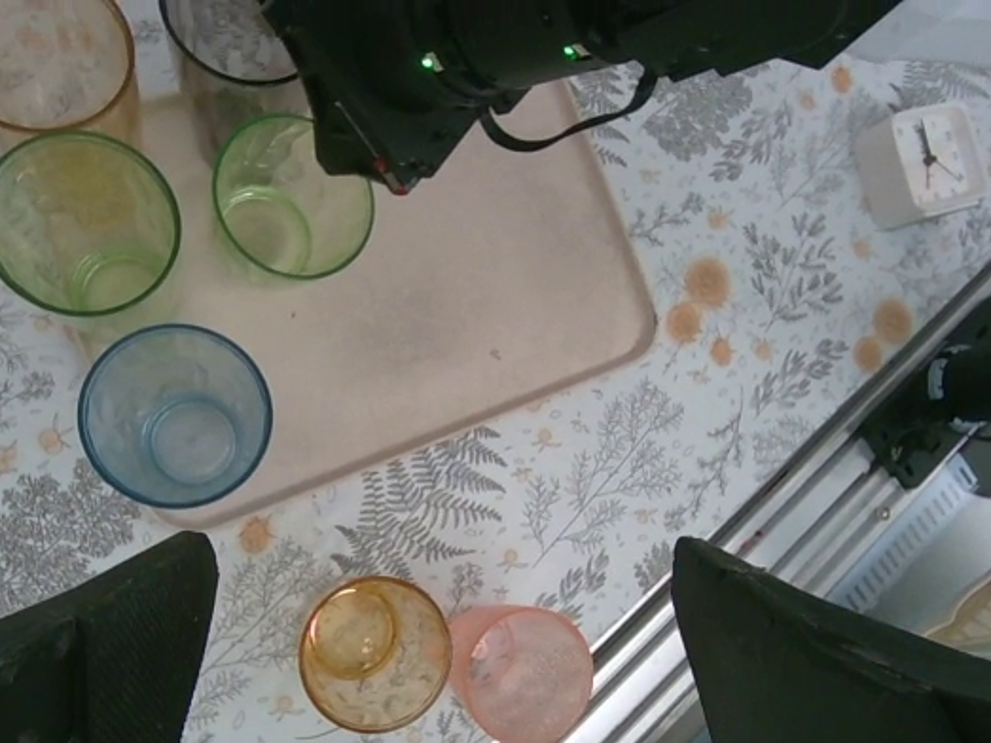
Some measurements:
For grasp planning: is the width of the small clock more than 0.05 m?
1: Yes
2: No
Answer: 1
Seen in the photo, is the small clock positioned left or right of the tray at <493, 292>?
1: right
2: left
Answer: 1
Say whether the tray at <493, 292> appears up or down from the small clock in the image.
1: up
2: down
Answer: 2
